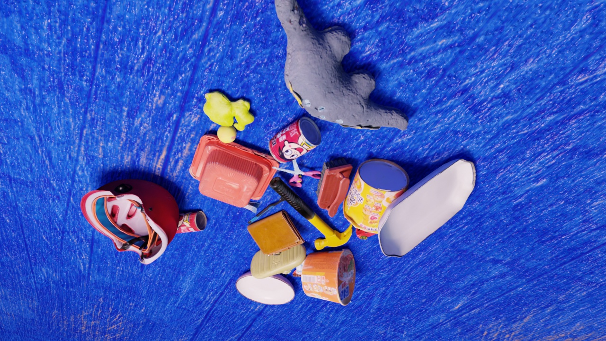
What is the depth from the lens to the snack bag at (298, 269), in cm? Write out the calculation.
Edges: (301, 263), (298, 277)
Real span across the line of sight ~ 4.2 cm
Apparent span = sqrt((301 - 298)**2 + (277 - 263)**2) = 14 px
Focal length ~ 430 px
Distance = focal length * real span / apparent span = 430 * 4.2 / 14 = 129.0 cm
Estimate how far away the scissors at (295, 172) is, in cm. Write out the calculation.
Edges: (273, 167), (320, 176)
Real span across the line of sight ~ 10.9 cm
Apparent span = sqrt((320 - 273)**2 + (176 - 167)**2) = 48 px
Distance = focal length * real span / apparent span = 430 * 10.9 / 48 = 97.6 cm
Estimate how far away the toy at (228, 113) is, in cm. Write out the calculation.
Edges: (204, 103), (254, 119)
Real span across the line of sight ~ 10.6 cm
Apparent span = sqrt((254 - 204)**2 + (119 - 103)**2) = 52 px
Distance = focal length * real span / apparent span = 430 * 10.6 / 52 = 87.7 cm
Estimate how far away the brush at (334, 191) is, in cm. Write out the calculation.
Edges: (344, 158), (330, 216)
Real span across the line of sight ~ 13.4 cm
Apparent span = sqrt((344 - 330)**2 + (216 - 158)**2) = 60 px
Distance = focal length * real span / apparent span = 430 * 13.4 / 60 = 96.0 cm
